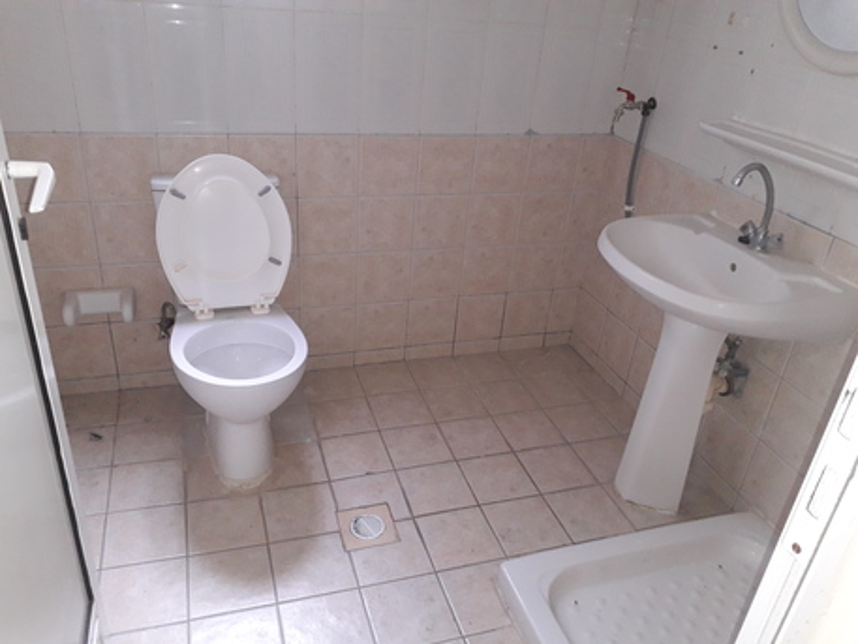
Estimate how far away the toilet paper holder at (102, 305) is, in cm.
208.0
